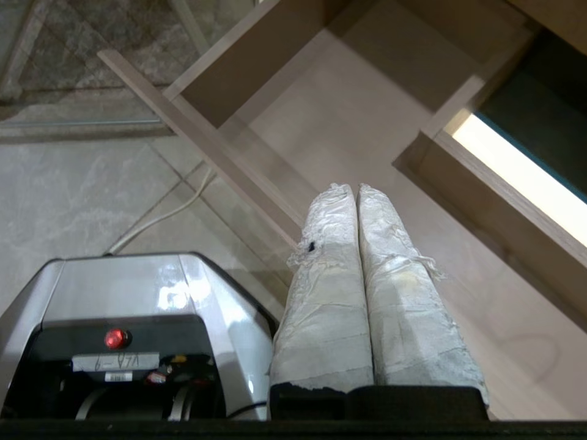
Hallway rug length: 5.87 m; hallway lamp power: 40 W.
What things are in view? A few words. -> Open wooden drawer, wrapped gripper fingers, robot base, cable, tiled floor.
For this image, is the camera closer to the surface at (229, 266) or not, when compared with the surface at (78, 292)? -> No
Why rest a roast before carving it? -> Resting helps the meat keep more of its juices when it's cut.
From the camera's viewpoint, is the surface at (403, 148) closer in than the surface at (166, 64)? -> Yes
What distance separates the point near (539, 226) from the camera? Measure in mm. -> About 422 millimetres
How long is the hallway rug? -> The hallway rug is 5.87 m long.
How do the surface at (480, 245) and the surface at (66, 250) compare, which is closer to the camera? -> The surface at (480, 245)
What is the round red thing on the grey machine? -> It looks like a red push button.
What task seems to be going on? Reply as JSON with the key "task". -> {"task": "opening or closing a drawer"}
